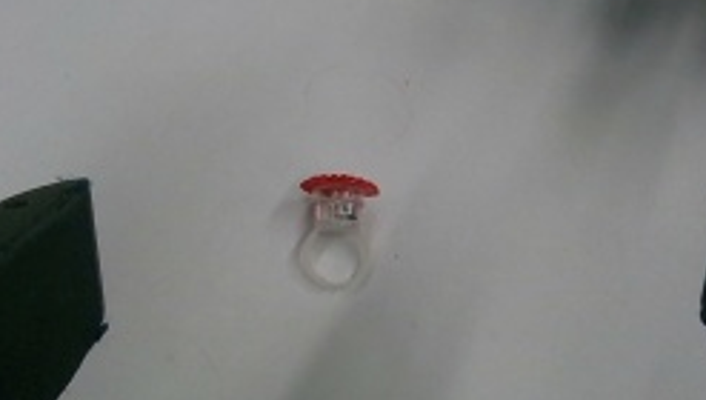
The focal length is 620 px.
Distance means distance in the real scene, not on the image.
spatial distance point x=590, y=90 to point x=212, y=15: 156mm.
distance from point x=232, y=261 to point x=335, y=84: 81mm.
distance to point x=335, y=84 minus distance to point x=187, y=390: 63mm.
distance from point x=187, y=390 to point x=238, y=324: 22mm.
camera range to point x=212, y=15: 237mm.
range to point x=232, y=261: 189mm.
